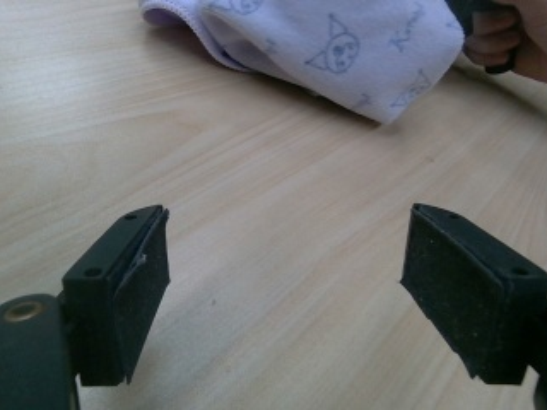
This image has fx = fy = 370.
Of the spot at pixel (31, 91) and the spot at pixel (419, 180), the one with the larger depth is the spot at pixel (419, 180).
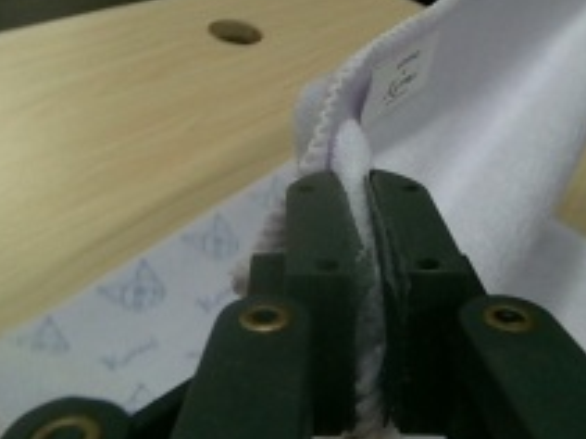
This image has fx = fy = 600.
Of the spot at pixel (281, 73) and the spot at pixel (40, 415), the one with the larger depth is the spot at pixel (281, 73).
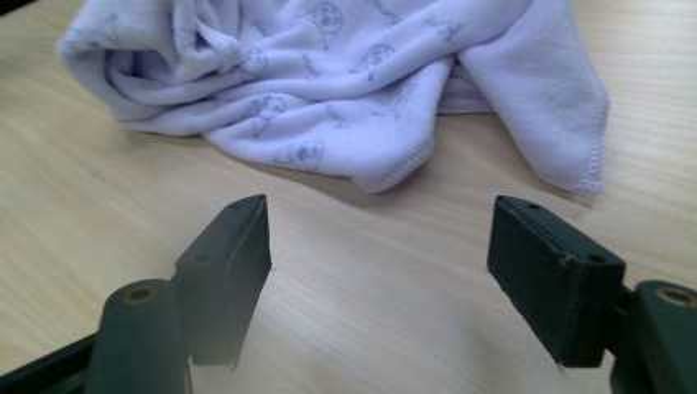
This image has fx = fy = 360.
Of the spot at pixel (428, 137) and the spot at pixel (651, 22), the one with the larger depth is the spot at pixel (651, 22).
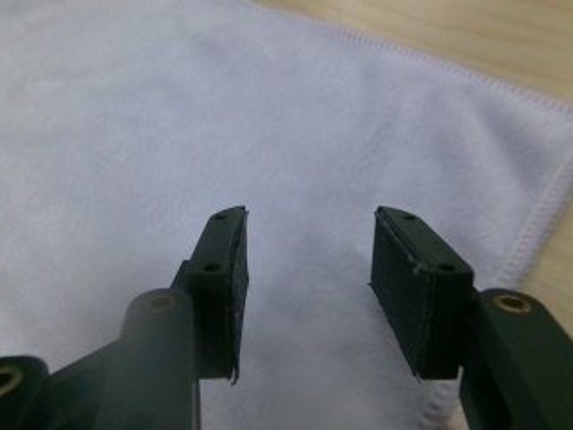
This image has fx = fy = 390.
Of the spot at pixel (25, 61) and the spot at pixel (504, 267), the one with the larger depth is the spot at pixel (25, 61).
